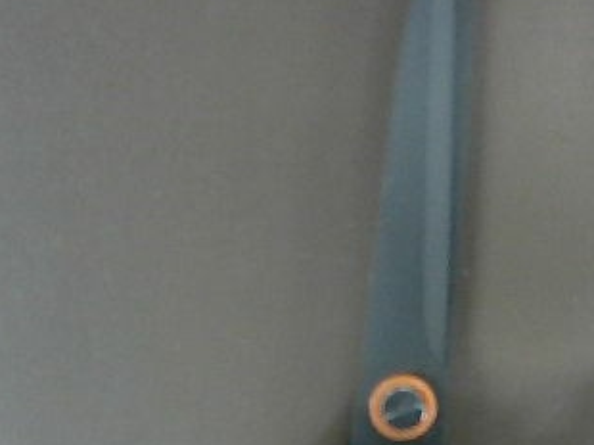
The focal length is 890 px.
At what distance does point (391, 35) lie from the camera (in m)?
0.141

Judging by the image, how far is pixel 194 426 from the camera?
150 millimetres

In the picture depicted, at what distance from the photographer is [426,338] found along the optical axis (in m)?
0.143

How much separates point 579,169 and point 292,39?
0.050 meters

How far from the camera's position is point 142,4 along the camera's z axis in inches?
5.60

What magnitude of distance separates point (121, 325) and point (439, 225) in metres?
0.055

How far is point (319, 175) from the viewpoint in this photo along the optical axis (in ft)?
0.473

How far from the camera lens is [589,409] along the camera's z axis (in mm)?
148

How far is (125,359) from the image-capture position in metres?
0.149

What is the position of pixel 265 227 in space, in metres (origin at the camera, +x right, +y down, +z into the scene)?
(-0.005, 0.001, 0.145)

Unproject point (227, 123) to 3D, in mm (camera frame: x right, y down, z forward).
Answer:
(-11, -16, 144)

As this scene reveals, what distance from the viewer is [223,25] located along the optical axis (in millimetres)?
142

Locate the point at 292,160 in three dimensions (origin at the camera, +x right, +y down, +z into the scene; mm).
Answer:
(-1, -10, 144)

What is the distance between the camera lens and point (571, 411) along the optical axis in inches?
5.83

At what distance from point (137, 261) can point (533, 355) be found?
2.68 inches

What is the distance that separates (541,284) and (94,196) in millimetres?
75

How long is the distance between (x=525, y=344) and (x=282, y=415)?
4.3 cm

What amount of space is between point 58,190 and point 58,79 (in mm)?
18
